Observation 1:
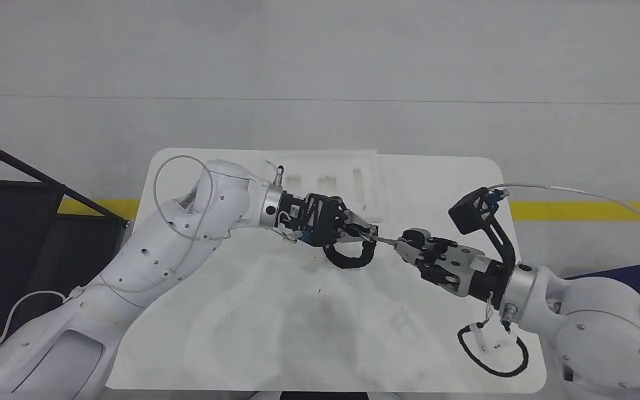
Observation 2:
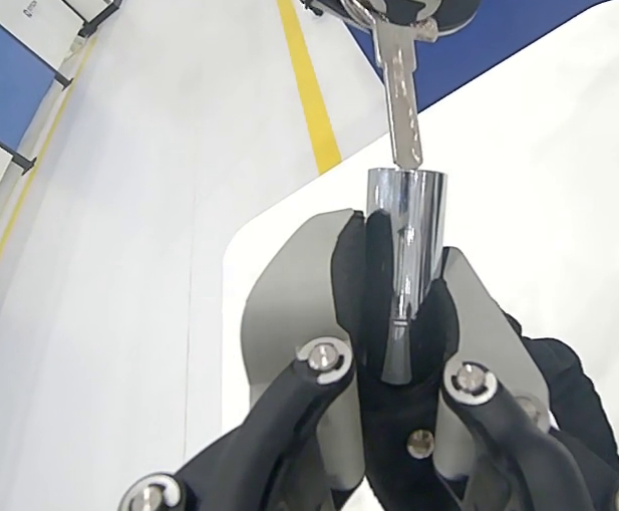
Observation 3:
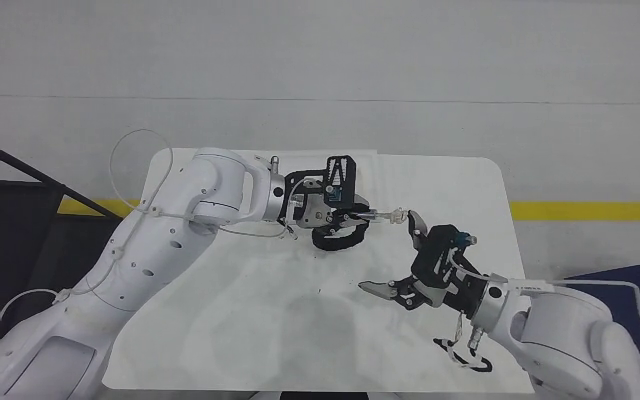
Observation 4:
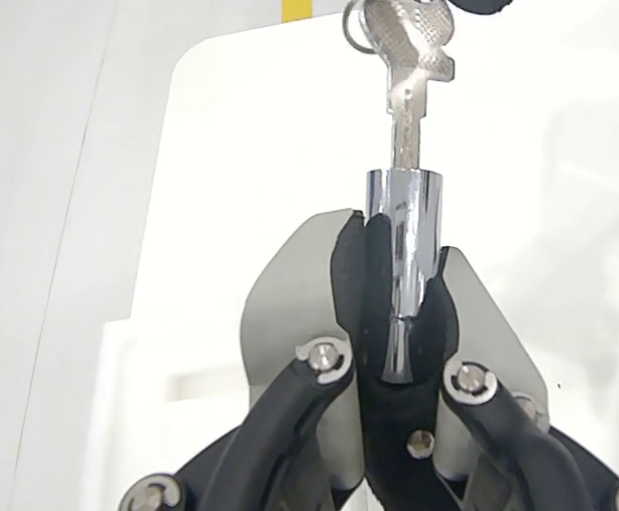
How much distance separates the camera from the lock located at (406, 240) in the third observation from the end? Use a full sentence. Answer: From where the picture was taken, the lock located at (406, 240) in the third observation from the end is about 11cm away.
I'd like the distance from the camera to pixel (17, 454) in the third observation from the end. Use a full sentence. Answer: Pixel (17, 454) in the third observation from the end sits 199cm from the camera.
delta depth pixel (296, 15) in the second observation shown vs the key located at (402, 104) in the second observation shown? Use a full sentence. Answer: Subtracting the depth of the key located at (402, 104) in the second observation shown from that of pixel (296, 15) in the second observation shown gives 262cm.
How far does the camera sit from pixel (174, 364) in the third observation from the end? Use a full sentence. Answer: The distance between the camera and pixel (174, 364) in the third observation from the end comes out to 168cm.
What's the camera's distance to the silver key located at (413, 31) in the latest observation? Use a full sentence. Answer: The estimated depth of the silver key located at (413, 31) in the latest observation from the camera is 12cm.
